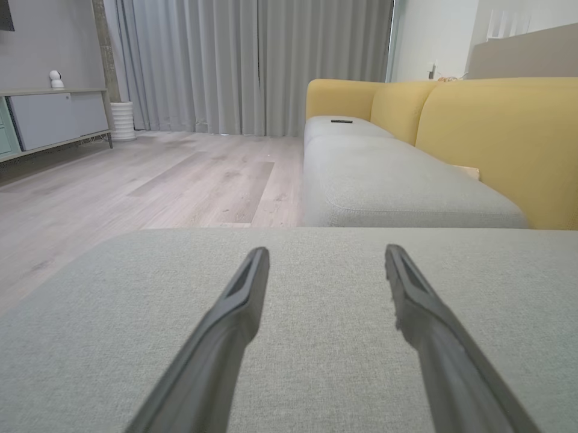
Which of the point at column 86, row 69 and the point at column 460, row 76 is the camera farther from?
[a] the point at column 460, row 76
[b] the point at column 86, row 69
b
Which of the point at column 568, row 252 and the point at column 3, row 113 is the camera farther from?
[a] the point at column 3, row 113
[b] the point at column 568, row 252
a
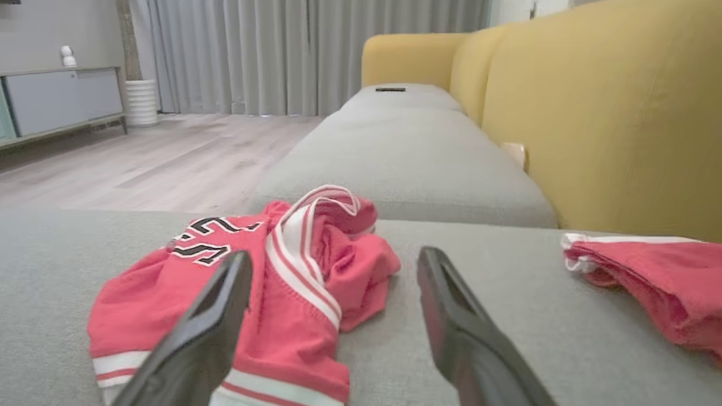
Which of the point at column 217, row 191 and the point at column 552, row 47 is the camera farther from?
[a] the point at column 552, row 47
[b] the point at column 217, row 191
b
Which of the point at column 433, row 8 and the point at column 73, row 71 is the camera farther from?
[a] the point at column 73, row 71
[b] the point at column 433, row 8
b
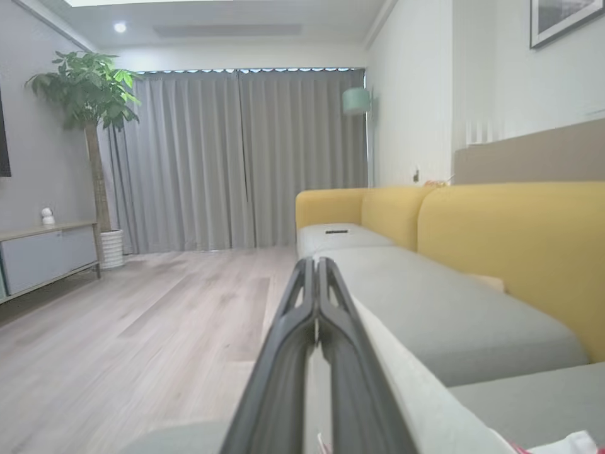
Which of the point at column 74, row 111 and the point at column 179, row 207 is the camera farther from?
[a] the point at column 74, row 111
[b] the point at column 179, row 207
b
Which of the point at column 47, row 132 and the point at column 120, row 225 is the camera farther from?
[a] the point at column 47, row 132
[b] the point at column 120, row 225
b
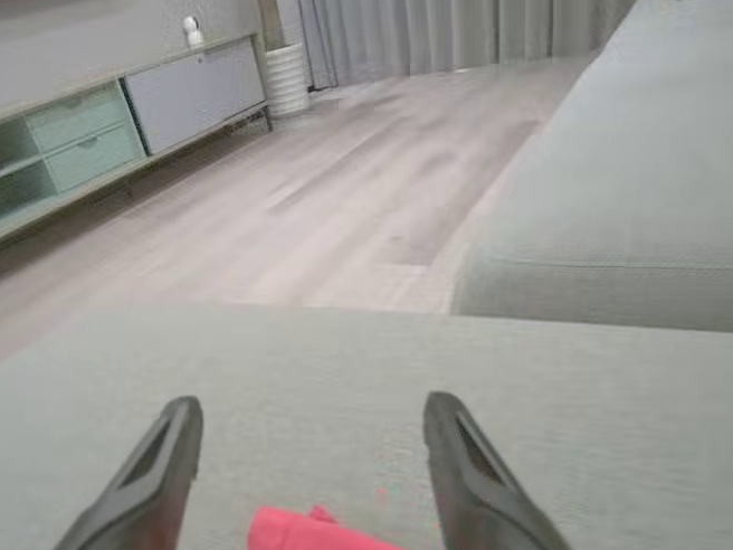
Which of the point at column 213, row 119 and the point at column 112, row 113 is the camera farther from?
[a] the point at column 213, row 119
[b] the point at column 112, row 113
a
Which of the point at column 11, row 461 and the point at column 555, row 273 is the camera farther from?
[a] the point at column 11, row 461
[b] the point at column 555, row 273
b
